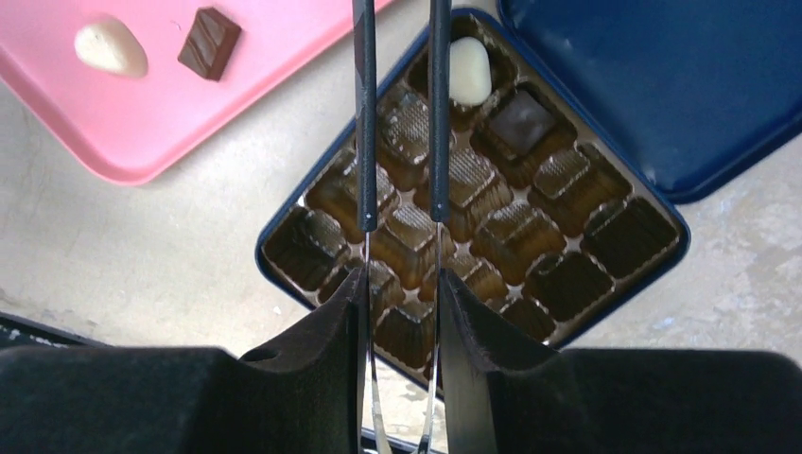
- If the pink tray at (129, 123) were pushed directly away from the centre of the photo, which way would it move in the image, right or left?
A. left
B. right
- A
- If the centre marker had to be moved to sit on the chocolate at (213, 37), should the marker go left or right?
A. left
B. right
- A
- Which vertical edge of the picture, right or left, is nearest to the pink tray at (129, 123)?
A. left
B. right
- A
